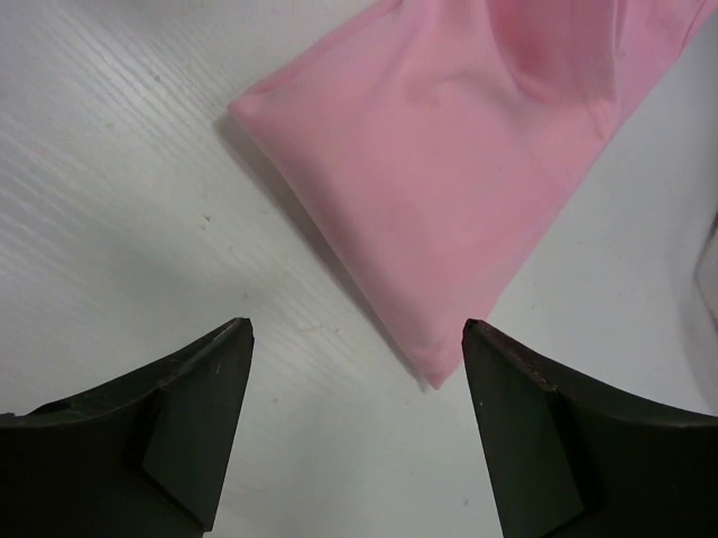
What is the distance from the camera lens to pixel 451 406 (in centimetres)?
25.5

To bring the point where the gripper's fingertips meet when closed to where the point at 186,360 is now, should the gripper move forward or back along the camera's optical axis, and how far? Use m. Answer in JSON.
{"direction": "back", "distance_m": 0.045}

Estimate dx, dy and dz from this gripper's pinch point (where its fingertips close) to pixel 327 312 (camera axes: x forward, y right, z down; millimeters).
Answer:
(57, -13, 0)

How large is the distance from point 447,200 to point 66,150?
0.16 meters

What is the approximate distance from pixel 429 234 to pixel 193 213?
10.6cm

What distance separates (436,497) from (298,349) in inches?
5.15

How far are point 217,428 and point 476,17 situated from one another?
201mm

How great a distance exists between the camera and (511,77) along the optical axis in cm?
22.6

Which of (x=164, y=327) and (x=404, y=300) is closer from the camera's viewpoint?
(x=164, y=327)

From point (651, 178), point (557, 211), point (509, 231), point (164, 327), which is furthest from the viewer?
point (651, 178)

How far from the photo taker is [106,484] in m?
0.07

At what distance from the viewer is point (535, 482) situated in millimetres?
87

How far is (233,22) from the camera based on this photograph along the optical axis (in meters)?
0.18

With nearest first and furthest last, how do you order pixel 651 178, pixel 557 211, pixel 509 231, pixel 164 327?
pixel 164 327 < pixel 509 231 < pixel 557 211 < pixel 651 178

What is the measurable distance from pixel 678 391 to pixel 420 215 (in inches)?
15.35

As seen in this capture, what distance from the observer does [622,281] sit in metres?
0.36

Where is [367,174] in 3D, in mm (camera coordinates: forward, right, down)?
(187, 5, -39)

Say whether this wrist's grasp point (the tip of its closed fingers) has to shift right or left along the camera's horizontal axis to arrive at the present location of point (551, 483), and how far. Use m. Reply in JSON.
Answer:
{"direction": "right", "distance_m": 0.036}

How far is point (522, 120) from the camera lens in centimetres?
24.0

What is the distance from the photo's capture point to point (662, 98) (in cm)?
37.8

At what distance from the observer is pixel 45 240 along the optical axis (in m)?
0.14

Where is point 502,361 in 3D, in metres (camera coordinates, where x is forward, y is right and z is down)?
(0.107, 0.036, 0.023)

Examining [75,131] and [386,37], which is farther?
[386,37]

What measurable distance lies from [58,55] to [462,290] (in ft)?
0.64

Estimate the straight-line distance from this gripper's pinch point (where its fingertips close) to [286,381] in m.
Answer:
0.06

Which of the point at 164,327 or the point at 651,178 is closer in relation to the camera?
the point at 164,327

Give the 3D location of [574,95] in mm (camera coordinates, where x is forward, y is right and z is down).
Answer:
(253, 127, -99)
